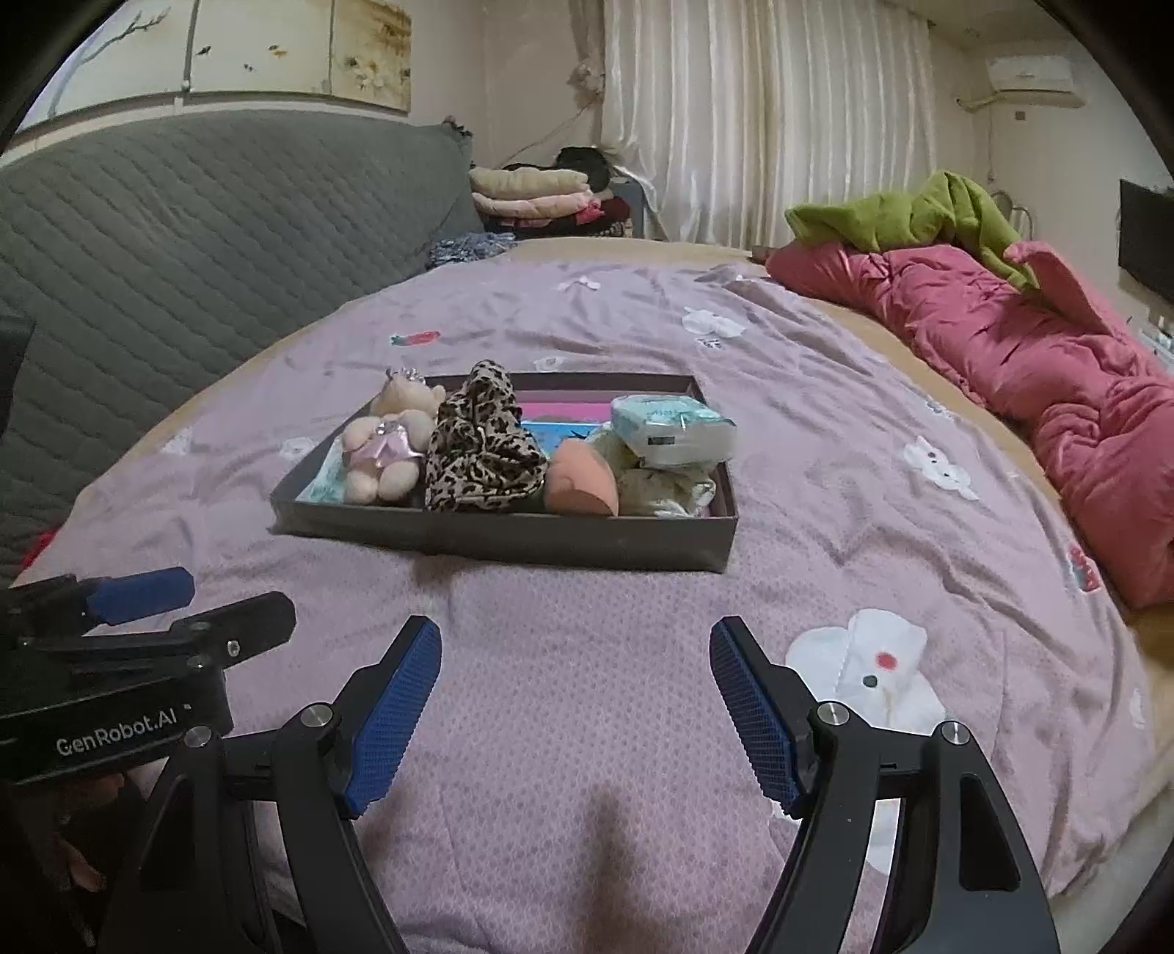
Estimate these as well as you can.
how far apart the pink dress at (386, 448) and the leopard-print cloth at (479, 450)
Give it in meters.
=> 0.065 m or so.
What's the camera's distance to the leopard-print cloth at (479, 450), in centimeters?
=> I'd say 24.6 cm.
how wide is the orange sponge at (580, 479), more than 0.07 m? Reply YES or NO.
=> NO
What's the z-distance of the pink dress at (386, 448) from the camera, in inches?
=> About 10.2 in from the camera.
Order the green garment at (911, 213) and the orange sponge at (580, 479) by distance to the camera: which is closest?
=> The orange sponge, I think.
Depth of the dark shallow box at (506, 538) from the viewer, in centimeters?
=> I'd say 24.8 cm.
